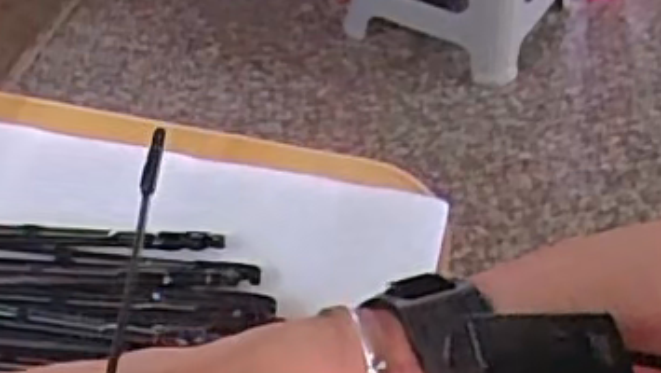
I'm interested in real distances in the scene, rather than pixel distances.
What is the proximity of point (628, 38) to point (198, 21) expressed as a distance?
74.0cm

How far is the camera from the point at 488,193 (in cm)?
149.7

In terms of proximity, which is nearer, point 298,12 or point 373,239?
point 373,239

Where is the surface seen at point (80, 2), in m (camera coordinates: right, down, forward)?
(-0.453, -0.333, 1.864)

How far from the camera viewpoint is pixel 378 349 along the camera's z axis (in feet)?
1.14

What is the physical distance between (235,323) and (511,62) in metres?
1.32

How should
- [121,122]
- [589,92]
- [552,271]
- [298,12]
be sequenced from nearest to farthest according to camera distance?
[552,271], [121,122], [589,92], [298,12]

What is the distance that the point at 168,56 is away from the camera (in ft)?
5.77

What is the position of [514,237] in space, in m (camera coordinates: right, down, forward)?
(0.253, 0.070, 1.440)

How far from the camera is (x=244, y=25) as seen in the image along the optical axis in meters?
1.81

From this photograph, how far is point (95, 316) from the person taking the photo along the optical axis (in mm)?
409

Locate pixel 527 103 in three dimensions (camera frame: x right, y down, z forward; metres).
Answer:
(0.310, -0.131, 1.641)

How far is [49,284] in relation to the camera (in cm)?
42.1

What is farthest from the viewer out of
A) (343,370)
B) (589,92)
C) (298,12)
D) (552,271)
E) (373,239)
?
(298,12)

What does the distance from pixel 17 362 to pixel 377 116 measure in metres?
1.26

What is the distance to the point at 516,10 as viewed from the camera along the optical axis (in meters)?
1.65

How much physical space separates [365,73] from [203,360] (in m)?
1.40

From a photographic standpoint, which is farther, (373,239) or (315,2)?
(315,2)

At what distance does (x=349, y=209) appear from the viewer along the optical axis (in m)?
0.47

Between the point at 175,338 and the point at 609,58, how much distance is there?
4.779 feet

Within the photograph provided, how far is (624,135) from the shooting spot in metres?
1.60

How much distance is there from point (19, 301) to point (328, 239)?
13.2 centimetres

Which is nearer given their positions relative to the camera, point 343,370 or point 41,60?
point 343,370
